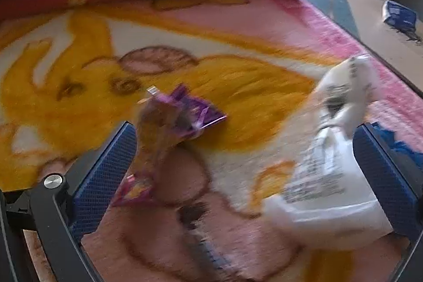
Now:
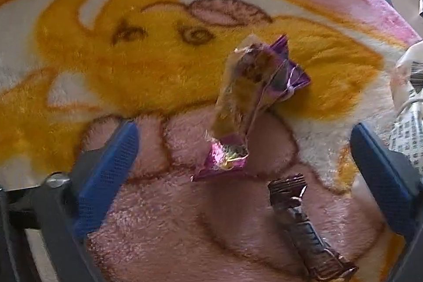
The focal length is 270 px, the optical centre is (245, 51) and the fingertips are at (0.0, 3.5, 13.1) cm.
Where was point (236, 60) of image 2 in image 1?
[140, 110]
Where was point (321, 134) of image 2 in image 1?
[236, 164]
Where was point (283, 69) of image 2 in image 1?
[186, 113]
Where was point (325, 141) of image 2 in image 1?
[239, 170]
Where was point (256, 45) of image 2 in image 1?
[155, 96]
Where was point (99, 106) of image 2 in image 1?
[48, 151]
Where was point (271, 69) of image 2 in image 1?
[173, 114]
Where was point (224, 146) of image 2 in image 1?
[137, 179]
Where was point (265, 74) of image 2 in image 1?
[168, 118]
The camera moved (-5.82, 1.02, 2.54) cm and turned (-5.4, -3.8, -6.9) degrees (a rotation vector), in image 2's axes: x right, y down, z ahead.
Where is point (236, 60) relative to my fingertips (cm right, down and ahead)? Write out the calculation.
Same point in image 1: (140, 110)
Lens distortion: too large to triangulate
Estimated depth ≈ 15.2 cm
Right of the camera = (x - centre x) · depth / focal length = (236 - 245) · 15.2 / 270 = -0.5 cm
Down from the camera = (y - centre y) · depth / focal length = (60 - 51) · 15.2 / 270 = 0.5 cm
Offset = (right, down, depth) - fingertips = (-0.5, 0.5, 15.2) - (0.0, 3.5, 13.1) = (-0.5, -3.0, 2.1) cm
If I closed now, would that point be between the fingertips? no
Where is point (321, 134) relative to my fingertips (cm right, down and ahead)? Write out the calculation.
Same point in image 1: (236, 164)
Lens distortion: too large to triangulate
Estimated depth ≈ 17.9 cm
Right of the camera ≈ 5.4 cm
Down from the camera ≈ 5.9 cm
Offset = (right, down, depth) - fingertips = (5.4, 5.9, 17.9) - (0.0, 3.5, 13.1) = (5.4, 2.4, 4.8) cm
If I closed now, would that point be between the fingertips? no
